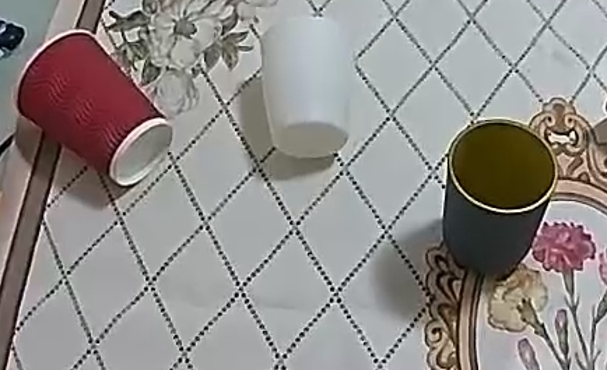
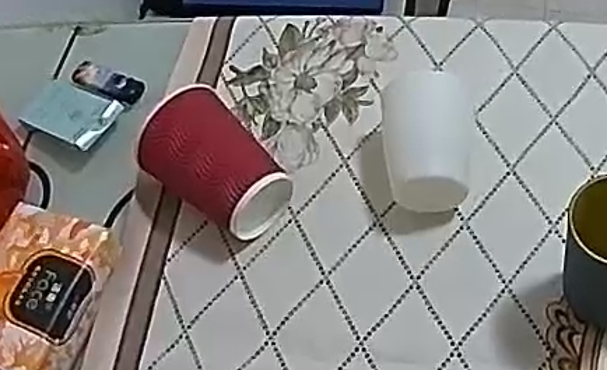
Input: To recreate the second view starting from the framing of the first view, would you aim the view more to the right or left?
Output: left
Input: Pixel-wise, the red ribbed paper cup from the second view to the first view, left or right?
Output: left
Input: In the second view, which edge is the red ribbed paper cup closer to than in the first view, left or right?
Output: right
